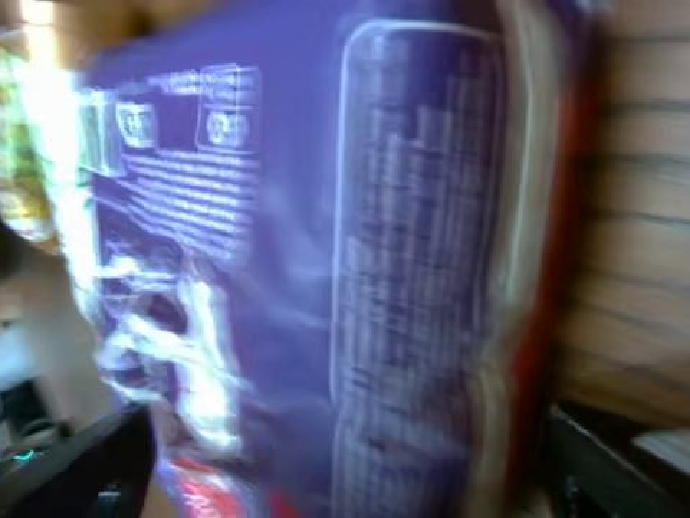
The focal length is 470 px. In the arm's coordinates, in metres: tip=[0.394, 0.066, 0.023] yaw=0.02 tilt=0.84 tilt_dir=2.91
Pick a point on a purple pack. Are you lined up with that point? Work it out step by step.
Purple pack: pixel (358, 360)
Where the gripper would land, going straight down: (349, 425)
Gap right in the image ≈ 0.001 m
Gap up in the image ≈ 0.015 m
Image right, in the arm's axes = (cos(yaw), sin(yaw)) = (cos(0.02), sin(0.02)) = (1.000, 0.020)
Image up, in the arm's axes = (-sin(yaw), cos(yaw)) = (-0.020, 1.000)
Move = gap right · image right + gap up · image up = 0.001 · (1.000, 0.020) + 0.015 · (-0.020, 1.000) = (0.001, 0.015) m
Goal = tip + move = (0.394, 0.066) + (0.001, 0.015) = (0.395, 0.081) m
Length of the move = √(0.001² + 0.015²) = 0.015 m
Lined up (within 0.02 m)? 0.015 < 0.02, so yes
